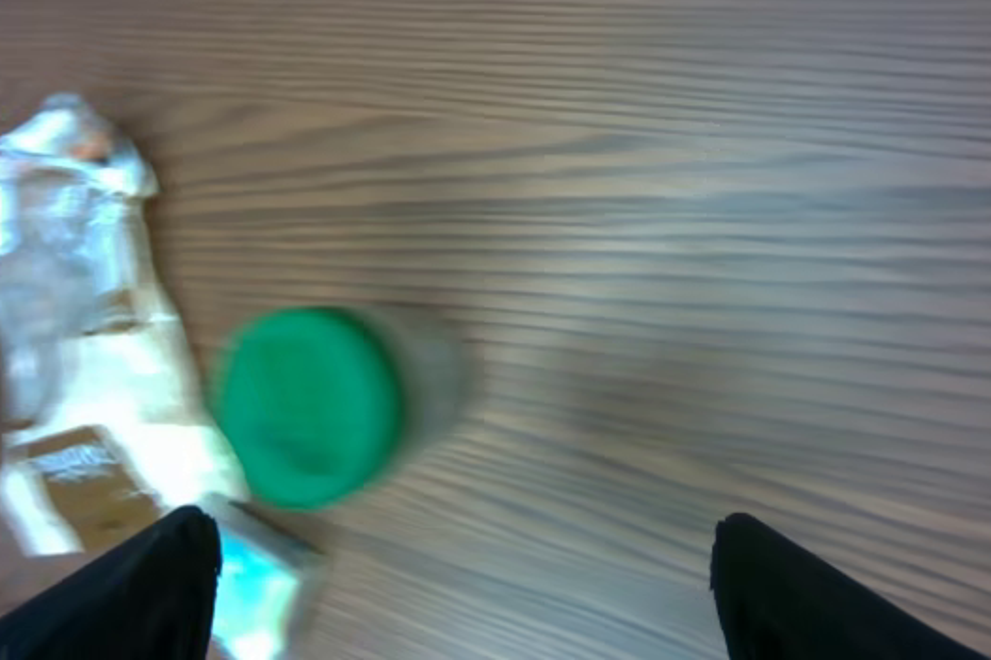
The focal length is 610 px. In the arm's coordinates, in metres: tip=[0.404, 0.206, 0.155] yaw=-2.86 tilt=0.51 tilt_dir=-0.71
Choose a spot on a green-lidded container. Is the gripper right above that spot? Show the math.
Green-lidded container: at (343, 378)
Spot straight below the gripper: (596, 402)
Offset right in the picture: about -0.067 m
Offset up in the picture: about 0.015 m
Picture right, in the arm's axes = (cos(yaw), sin(yaw)) = (cos(-2.86), sin(-2.86)) = (-0.961, -0.278)
Picture up, in the arm's axes = (-sin(yaw), cos(yaw)) = (0.278, -0.961)
Move = offset right * picture right + offset up * picture up = -0.067 * (-0.961, -0.278) + 0.015 * (0.278, -0.961) = (0.069, 0.004) m
Target = tip + move = (0.404, 0.206) + (0.069, 0.004) = (0.473, 0.210) m
Length of the move = sqrt(0.069^2 + 0.004^2) = 0.069 m
Lined up (within 0.02 m)? 0.069 >= 0.02, so no
